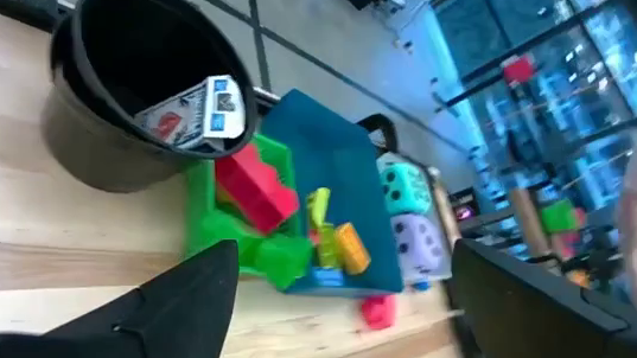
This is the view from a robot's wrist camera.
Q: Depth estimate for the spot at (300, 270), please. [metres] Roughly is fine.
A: Approximately 0.35 metres.
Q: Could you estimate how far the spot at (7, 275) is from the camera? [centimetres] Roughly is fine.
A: Its depth is about 25 centimetres.
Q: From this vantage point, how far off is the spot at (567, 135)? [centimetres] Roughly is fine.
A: About 406 centimetres.
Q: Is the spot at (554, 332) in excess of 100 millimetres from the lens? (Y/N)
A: N
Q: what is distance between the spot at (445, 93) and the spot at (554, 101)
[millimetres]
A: It's about 1193 millimetres.
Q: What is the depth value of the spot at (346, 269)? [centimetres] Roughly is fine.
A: The spot at (346, 269) sits about 53 centimetres away.
